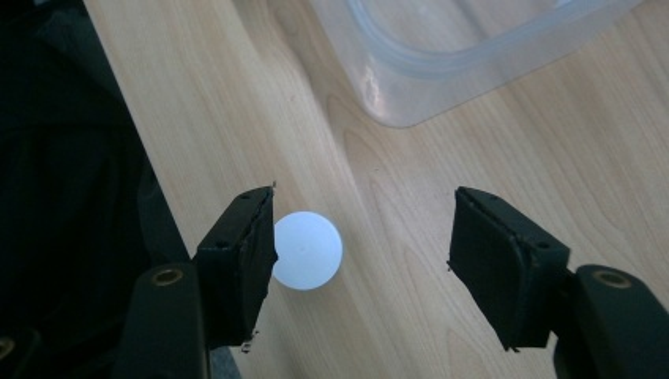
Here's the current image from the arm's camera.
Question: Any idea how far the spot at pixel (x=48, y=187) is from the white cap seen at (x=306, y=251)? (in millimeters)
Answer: 232 millimeters

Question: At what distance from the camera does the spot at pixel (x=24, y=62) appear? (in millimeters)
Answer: 296 millimeters

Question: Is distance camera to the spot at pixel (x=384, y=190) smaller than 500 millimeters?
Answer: Yes

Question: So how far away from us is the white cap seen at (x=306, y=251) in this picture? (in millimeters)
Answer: 176 millimeters

